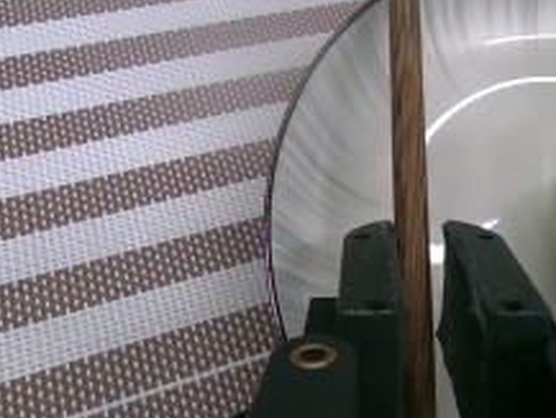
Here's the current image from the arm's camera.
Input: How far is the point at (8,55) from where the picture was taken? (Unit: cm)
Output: Approx. 17.1 cm.
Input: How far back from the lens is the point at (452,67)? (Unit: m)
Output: Approx. 0.153 m.
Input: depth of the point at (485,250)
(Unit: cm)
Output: Approx. 8.7 cm.
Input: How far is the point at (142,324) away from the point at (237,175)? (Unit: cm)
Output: Approx. 4.5 cm.
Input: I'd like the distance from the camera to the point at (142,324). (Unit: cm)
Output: Approx. 13.4 cm.
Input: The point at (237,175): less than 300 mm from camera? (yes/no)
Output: Yes.
